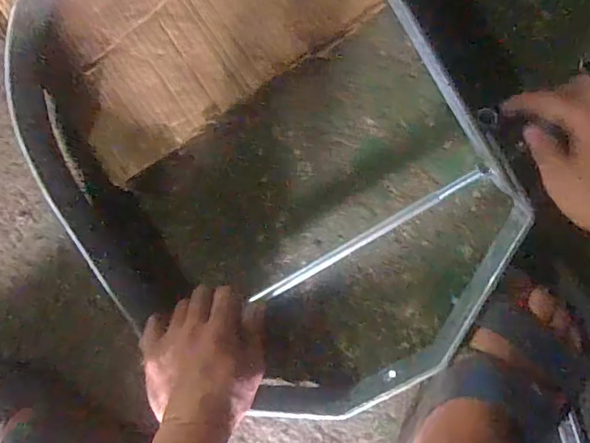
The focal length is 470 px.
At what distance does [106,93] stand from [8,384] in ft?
1.054

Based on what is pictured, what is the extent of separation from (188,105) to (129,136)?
0.070 meters

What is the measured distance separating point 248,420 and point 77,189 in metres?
0.303

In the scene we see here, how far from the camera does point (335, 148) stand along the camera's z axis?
1.496ft

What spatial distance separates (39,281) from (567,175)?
1.698 feet

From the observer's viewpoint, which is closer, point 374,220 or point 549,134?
point 549,134

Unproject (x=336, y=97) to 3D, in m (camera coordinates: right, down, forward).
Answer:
(0.040, -0.119, 0.442)

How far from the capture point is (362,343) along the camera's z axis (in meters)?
0.495

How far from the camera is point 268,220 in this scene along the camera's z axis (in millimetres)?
477

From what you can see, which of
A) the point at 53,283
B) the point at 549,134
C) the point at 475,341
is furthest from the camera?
the point at 53,283

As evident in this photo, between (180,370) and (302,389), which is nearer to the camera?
(180,370)

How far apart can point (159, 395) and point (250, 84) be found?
0.978 ft

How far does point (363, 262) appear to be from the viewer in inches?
18.58

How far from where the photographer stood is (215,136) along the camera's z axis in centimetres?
45.9

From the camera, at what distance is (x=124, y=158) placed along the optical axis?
468 millimetres

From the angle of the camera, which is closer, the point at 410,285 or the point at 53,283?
the point at 410,285

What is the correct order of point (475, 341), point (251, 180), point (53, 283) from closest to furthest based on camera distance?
point (475, 341)
point (251, 180)
point (53, 283)

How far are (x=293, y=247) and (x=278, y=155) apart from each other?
3.64 inches

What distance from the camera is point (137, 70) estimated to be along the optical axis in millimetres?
456

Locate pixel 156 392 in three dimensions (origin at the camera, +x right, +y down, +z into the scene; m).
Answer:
(-0.125, 0.153, 0.448)

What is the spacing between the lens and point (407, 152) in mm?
447

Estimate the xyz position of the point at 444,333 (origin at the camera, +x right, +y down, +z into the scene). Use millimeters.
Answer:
(146, 107, 466)

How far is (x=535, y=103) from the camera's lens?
0.348 metres
